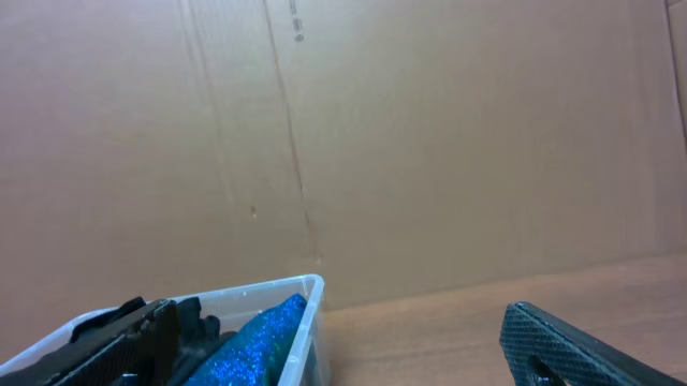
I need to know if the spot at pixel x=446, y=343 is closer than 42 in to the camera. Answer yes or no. yes
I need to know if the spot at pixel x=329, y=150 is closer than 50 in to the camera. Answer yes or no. yes
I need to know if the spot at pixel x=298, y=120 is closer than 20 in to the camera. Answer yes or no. no
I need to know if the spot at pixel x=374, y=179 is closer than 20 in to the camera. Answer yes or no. no
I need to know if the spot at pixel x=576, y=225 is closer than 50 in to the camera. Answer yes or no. yes
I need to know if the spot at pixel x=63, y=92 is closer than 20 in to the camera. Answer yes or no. no
